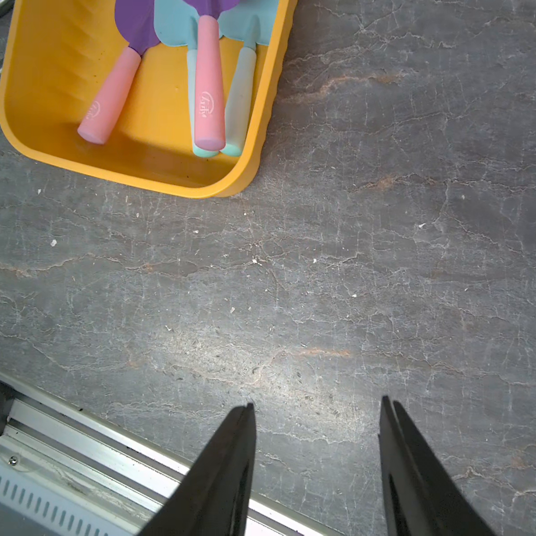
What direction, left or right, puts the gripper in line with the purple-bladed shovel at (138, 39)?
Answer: left
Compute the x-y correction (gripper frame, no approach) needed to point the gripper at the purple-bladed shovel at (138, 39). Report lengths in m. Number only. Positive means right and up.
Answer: [-0.192, 0.143]
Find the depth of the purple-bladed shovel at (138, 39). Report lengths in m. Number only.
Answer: 0.326
